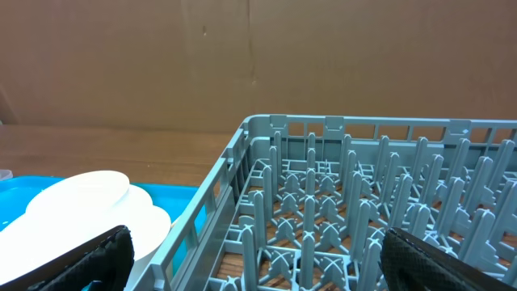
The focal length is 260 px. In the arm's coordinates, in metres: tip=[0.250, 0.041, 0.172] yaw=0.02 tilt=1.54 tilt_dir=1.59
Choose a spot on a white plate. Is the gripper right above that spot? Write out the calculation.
White plate: pixel (89, 206)
Spot straight below the gripper: below the image
Gap right in the image ≈ -0.221 m
Gap up in the image ≈ 0.194 m
Image right, in the arm's axes = (cos(yaw), sin(yaw)) = (cos(0.02), sin(0.02)) = (1.000, 0.020)
Image up, in the arm's axes = (-sin(yaw), cos(yaw)) = (-0.020, 1.000)
Move = gap right × image right + gap up × image up = -0.221 × (1.000, 0.020) + 0.194 × (-0.020, 1.000) = (-0.225, 0.190) m
New position = tip + move = (0.250, 0.041) + (-0.225, 0.190) = (0.025, 0.231) m
Length of the move = √((-0.225)² + 0.190²) = 0.294 m
Lined up (within 0.02 m)? 0.294 ≥ 0.02, so no
